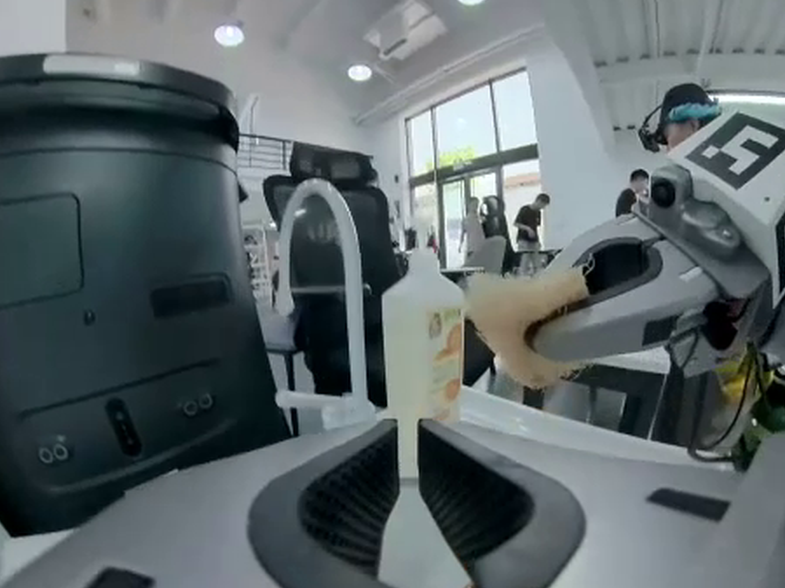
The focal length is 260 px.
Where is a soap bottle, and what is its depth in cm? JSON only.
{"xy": [423, 309], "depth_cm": 29.2}
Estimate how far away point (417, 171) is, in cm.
616.8
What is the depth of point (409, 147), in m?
6.133
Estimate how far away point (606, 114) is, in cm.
241.2
